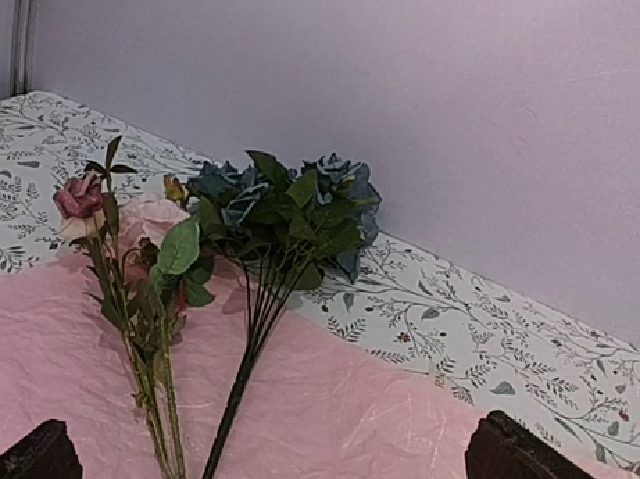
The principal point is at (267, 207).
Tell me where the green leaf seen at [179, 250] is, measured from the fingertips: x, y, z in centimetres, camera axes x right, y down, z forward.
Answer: -7.5, -1.6, 29.7
